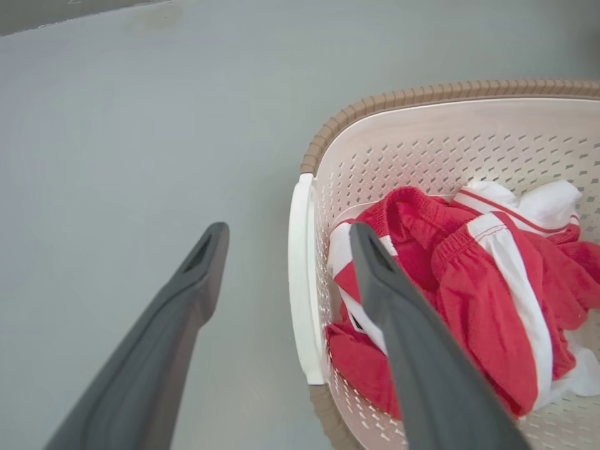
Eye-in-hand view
Less than 0.1m from the camera: is that where the spot at pixel (434, 325) is?

Yes.

Depth-wise, the spot at pixel (465, 57) or the white side handles located at (302, 280): which comes first? Tell me briefly.

The white side handles located at (302, 280), I think.

Check which of the spot at pixel (453, 54) and the spot at pixel (193, 397) is farther from the camera. Tell me briefly.

That's the spot at pixel (453, 54).

